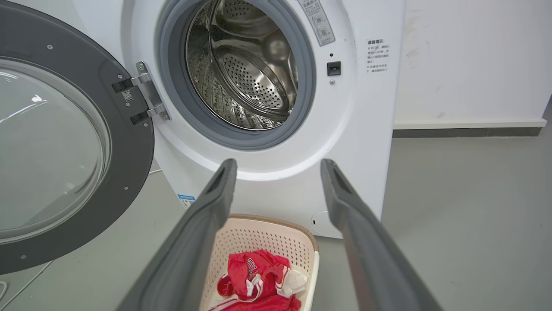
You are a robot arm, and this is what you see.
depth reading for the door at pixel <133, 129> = 47.1 centimetres
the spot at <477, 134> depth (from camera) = 86.3 centimetres
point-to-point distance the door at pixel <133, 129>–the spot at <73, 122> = 10.4 centimetres
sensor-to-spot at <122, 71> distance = 44.0 centimetres
